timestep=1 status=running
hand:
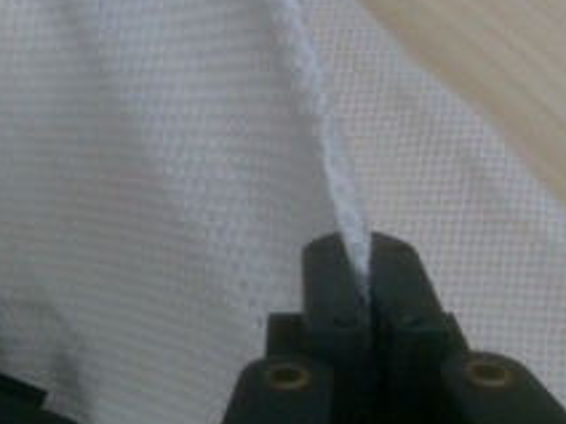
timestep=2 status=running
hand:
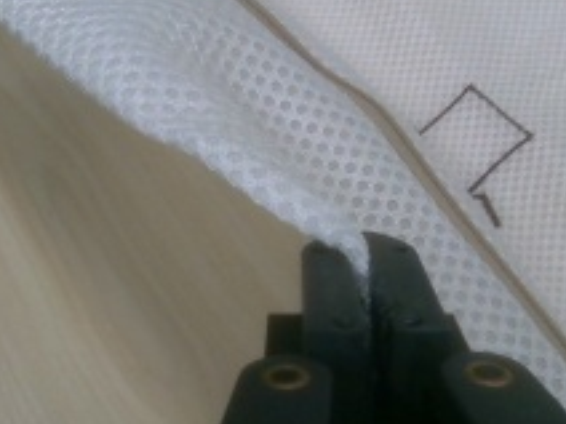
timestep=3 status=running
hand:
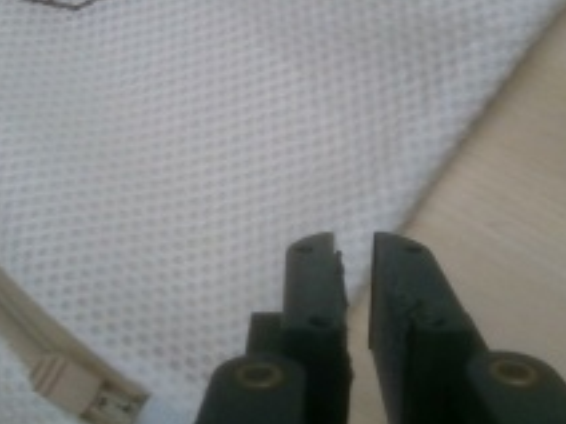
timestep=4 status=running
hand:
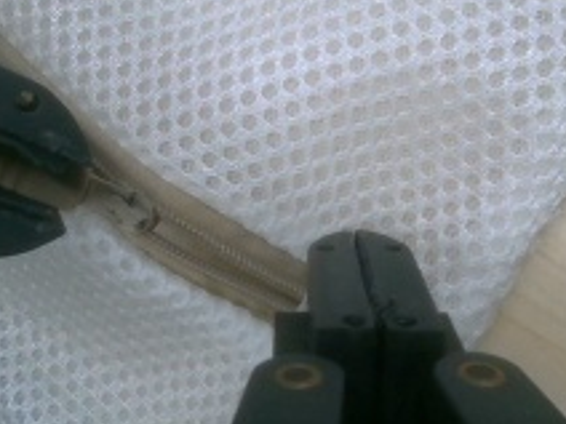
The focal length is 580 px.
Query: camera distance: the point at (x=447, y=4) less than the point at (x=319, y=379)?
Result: nope
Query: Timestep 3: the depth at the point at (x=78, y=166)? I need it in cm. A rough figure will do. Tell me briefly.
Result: Estimated at 18 centimetres.
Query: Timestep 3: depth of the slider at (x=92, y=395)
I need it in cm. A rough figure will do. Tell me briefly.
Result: About 15 centimetres from the camera.
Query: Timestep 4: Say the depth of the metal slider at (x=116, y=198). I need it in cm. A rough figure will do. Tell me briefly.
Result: Approximately 13 centimetres.
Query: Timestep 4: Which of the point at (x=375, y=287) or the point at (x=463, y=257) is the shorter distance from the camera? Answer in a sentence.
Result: I'd say the point at (x=375, y=287).
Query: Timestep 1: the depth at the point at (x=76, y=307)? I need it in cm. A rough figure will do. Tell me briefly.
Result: Roughly 19 centimetres.
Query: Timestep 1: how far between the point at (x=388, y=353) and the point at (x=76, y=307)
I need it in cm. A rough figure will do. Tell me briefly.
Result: 14 centimetres
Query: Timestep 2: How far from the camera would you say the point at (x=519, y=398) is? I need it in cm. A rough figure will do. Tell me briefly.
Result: 6 centimetres from the camera.
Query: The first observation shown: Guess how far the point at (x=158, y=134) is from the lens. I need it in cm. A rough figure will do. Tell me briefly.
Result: 17 centimetres, roughly.
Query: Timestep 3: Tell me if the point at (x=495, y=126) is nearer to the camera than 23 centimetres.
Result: yep
